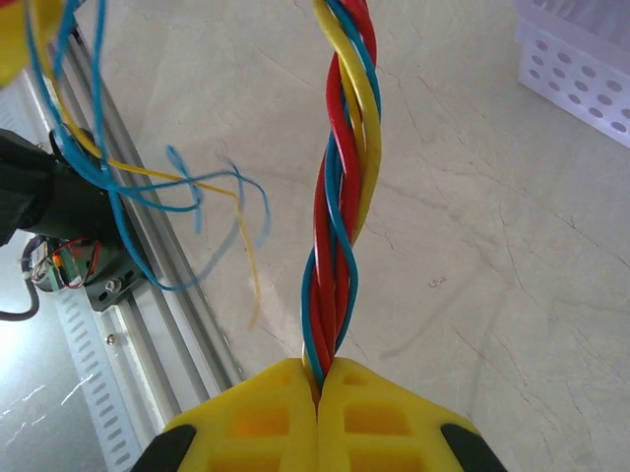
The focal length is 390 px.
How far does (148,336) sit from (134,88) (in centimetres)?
26.2

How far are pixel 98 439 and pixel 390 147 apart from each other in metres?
0.355

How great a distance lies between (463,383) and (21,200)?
0.343 metres

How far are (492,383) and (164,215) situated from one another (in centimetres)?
30.2

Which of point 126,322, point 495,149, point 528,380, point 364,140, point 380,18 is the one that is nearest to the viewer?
point 364,140

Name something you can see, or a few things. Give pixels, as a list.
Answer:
- cables (339,197)

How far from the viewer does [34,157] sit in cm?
29.8

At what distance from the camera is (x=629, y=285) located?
0.227 metres

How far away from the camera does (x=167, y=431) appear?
63 millimetres

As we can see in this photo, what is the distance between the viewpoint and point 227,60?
0.373 meters

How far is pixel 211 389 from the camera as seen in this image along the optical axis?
1.019 ft

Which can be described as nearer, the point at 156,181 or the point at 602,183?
the point at 602,183

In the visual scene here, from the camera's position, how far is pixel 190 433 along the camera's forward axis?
6.2 centimetres

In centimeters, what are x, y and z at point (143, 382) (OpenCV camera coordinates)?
(-14.6, 12.6, 33.5)

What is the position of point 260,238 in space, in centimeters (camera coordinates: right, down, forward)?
(-4.2, 0.1, 32.2)

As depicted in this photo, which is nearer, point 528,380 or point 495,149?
point 528,380

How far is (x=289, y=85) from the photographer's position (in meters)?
0.341

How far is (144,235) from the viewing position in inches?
14.44
